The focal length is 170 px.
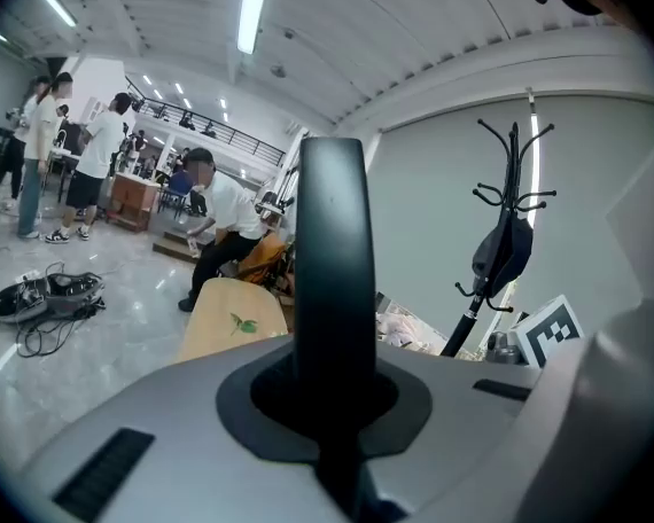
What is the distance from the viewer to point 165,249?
1.746m

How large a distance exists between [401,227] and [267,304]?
1.272 meters

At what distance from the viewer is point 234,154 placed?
16.471 feet

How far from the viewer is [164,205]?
2435 mm

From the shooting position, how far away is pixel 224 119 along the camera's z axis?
414.5 cm

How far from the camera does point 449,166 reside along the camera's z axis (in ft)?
3.952

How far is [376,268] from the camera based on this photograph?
158.8 cm

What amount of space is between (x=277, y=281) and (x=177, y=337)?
1436mm

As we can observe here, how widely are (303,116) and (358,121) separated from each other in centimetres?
98.2

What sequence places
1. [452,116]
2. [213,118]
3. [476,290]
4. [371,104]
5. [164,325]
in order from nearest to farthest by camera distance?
1. [476,290]
2. [164,325]
3. [452,116]
4. [371,104]
5. [213,118]

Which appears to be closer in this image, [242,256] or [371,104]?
[242,256]

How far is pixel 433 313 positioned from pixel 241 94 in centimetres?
377.0

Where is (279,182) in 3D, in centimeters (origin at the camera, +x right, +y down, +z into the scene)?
(-178.5, -296.1, 601.4)

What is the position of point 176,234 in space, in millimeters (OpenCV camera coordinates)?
(-2217, -365, 2034)

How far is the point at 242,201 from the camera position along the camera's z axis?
1189 millimetres

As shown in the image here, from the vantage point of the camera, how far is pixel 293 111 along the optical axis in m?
2.292

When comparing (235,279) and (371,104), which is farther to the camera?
(371,104)

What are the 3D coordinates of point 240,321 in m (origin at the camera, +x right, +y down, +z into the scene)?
(-0.436, 0.313, 0.809)

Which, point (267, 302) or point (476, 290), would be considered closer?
point (476, 290)

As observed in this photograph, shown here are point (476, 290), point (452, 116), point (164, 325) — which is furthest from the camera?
point (452, 116)

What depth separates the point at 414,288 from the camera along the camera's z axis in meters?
1.243

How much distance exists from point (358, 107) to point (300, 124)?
3.451 feet

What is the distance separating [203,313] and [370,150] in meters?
2.468
